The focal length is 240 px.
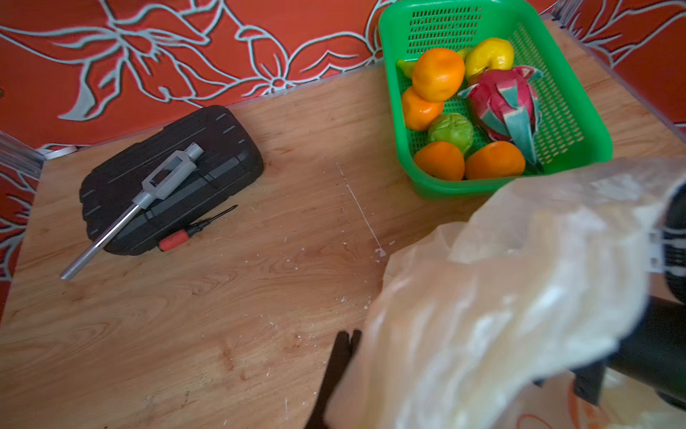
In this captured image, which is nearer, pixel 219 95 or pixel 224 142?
pixel 224 142

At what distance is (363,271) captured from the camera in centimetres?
35.0

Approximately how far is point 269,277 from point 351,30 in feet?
1.50

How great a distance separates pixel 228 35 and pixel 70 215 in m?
0.40

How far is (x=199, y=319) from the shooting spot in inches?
13.26

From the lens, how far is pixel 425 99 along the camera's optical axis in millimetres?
380

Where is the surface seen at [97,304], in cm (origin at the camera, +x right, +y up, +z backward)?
(-36.8, -13.5, -35.2)

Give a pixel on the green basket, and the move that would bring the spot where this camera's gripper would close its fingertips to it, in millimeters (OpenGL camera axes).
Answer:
(463,188), offset (138, 70, -194)

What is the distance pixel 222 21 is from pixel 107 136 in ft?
1.10

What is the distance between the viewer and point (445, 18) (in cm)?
45.6

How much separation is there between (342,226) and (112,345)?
0.35 m

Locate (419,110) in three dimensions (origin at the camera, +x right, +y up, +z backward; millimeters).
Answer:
(116, 148, -396)

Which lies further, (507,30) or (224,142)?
(507,30)

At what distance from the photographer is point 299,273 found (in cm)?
35.5

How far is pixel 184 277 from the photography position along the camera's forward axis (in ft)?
1.18

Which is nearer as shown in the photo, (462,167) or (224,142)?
(462,167)

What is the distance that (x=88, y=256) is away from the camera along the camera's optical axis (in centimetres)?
30.2

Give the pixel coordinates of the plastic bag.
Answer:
(520, 297)

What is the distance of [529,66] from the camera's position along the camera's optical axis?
370 millimetres
